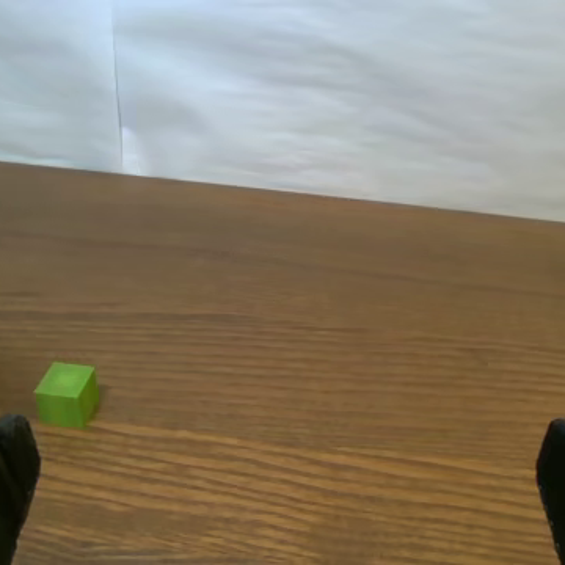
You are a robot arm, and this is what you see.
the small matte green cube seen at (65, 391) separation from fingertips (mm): 237
